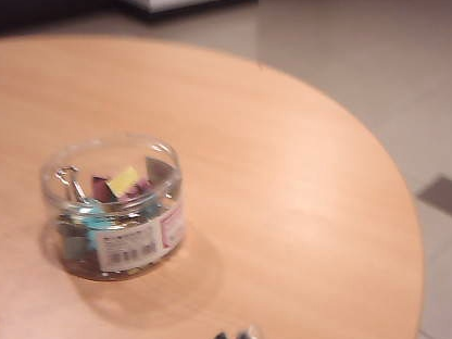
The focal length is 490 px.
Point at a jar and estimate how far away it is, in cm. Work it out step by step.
Position in the image: (117, 208)
Endpoints: (55, 222), (182, 190)
Span in the image = √((182 - 55)² + (222 - 190)²) = 131 px
Physical span ≈ 9.0 cm
Depth = focal length × physical span / span in the image = 490 × 9.0 / 131 = 33.7 cm
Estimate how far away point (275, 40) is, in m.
3.03
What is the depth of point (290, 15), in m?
3.45
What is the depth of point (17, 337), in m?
0.32
